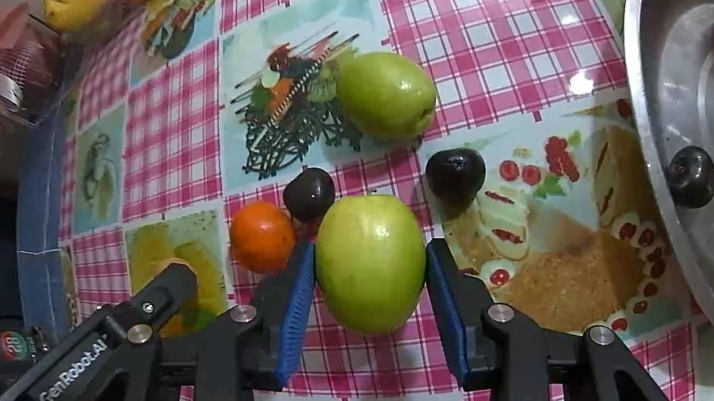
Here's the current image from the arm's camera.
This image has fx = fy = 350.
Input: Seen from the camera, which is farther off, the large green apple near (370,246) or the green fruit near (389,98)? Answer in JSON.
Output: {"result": "green fruit"}
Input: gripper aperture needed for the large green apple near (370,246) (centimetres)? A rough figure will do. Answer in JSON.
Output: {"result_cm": 3}
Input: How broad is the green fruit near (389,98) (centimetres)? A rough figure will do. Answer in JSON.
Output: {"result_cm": 5}
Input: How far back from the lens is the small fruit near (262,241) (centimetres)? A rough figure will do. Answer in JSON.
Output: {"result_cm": 16}
